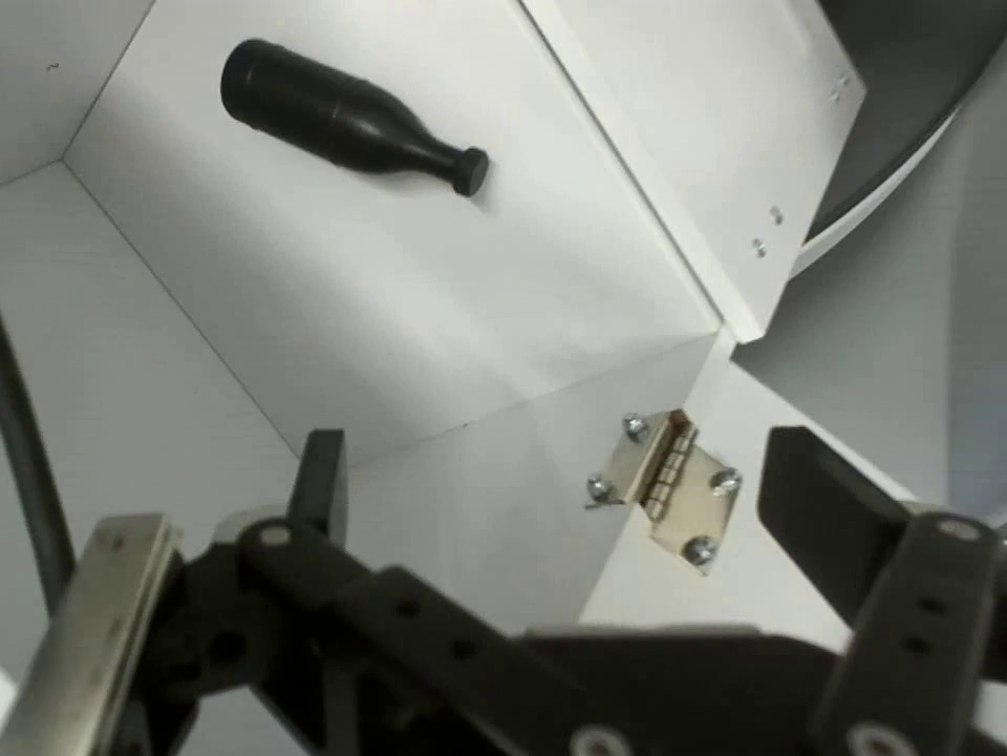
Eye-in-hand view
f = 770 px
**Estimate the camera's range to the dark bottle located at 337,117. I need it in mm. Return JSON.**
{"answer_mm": 294}

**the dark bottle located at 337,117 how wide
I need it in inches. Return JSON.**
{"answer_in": 1.4}

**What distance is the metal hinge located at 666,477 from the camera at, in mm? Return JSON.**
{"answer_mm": 232}

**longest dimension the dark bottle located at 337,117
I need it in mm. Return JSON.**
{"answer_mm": 113}

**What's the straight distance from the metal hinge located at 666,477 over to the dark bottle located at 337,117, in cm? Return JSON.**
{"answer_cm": 17.9}

